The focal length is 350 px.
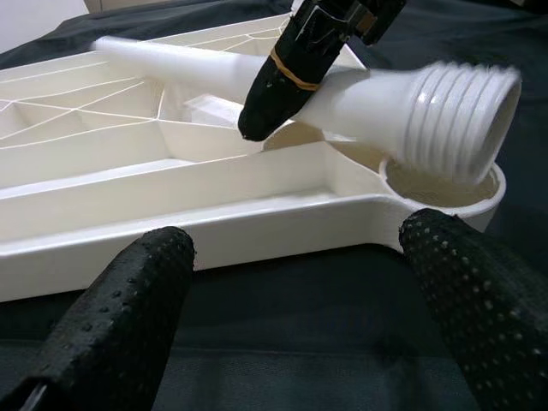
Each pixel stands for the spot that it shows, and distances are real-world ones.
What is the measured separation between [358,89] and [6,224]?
21.2 centimetres

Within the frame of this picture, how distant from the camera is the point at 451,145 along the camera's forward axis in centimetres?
12.6

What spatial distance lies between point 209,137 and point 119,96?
13.1 centimetres

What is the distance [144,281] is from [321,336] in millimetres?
96

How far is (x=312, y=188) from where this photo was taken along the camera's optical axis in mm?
209

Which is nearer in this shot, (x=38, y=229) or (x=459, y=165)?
(x=459, y=165)

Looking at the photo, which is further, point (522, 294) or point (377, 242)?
point (377, 242)

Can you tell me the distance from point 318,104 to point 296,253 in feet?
0.243

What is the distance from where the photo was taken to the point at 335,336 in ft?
0.469

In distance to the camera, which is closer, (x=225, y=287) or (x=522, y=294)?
(x=522, y=294)

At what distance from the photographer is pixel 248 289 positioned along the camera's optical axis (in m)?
0.164

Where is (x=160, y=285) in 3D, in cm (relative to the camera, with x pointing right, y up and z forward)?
(-2.4, -1.7, 7.3)

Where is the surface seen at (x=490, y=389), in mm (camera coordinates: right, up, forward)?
(40, -35, 65)

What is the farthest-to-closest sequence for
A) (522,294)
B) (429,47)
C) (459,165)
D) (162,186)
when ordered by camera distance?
(429,47) → (162,186) → (459,165) → (522,294)

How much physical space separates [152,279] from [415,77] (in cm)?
12.2

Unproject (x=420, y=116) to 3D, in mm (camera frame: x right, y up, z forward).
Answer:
(54, 33, 130)

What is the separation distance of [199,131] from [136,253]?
168mm

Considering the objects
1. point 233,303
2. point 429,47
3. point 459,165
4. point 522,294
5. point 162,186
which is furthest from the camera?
point 429,47

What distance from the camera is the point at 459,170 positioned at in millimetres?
131

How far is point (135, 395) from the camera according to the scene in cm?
6.1

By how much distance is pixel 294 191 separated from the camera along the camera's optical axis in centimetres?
21.0

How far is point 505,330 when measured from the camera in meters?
0.061

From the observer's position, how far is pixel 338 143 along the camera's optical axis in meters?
0.188
